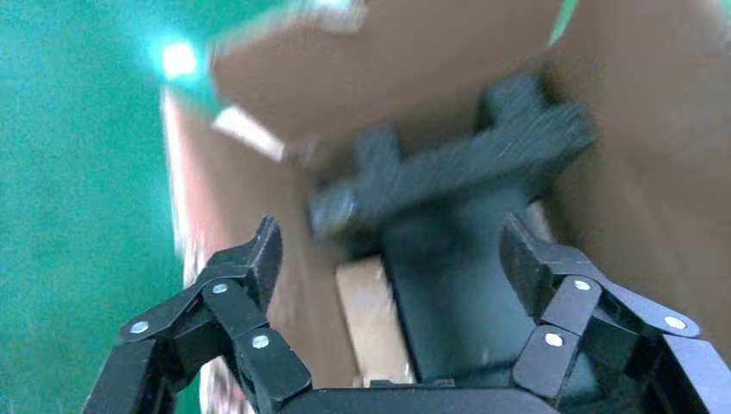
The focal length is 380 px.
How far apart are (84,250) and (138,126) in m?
0.181

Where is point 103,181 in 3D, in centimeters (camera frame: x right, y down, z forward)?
(-35.4, -4.1, 50.1)

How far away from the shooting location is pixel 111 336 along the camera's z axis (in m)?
0.470

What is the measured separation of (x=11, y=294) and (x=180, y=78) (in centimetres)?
38.5

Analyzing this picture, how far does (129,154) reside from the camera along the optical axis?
0.495 meters

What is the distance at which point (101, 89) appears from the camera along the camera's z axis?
1.700 ft

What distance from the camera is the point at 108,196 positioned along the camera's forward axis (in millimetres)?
496

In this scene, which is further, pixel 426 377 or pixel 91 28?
pixel 91 28

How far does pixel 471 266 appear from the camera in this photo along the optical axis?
38.2cm

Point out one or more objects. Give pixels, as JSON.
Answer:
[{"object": "dark foam", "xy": [457, 172]}, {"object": "cardboard box", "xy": [371, 321]}]

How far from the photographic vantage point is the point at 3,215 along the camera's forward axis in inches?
21.17

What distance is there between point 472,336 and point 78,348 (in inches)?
19.41

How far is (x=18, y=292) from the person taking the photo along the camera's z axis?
515mm

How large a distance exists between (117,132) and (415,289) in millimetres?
445

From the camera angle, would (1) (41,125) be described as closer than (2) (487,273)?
No

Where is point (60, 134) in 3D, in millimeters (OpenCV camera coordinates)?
(-435, -109, 528)

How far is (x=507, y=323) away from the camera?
36.7cm
